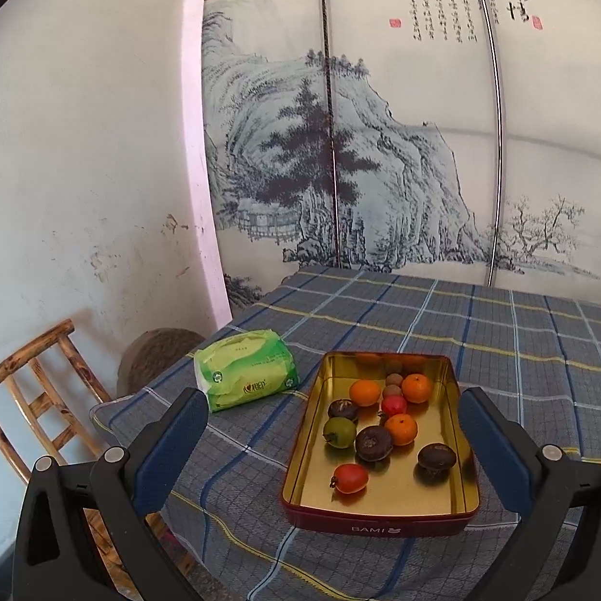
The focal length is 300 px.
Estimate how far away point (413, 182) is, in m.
0.787
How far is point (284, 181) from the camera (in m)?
0.898
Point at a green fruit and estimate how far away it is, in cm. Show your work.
Location: (339, 432)
Edges: (323, 428), (355, 436)
Span in pixels = √((355 − 323)² + (436 − 428)²) = 33 px
True span ≈ 3.6 cm
Distance from the camera = focal length × true span ÷ span in pixels = 300 × 3.6 ÷ 33 = 32.7 cm
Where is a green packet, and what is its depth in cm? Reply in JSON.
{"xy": [248, 366], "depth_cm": 37.7}
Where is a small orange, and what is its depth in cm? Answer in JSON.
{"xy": [403, 430], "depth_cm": 30.2}
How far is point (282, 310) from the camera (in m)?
0.640
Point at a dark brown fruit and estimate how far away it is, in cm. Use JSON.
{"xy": [374, 443], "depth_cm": 29.0}
